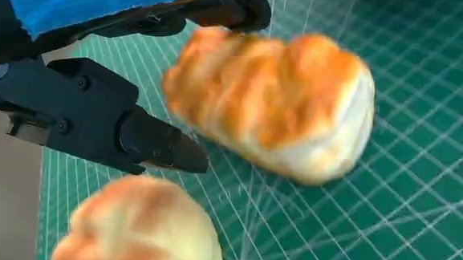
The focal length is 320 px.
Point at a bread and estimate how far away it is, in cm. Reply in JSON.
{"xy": [140, 226], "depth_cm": 12.4}
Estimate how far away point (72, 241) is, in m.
0.14
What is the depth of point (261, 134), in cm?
12.4
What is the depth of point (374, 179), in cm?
12.5
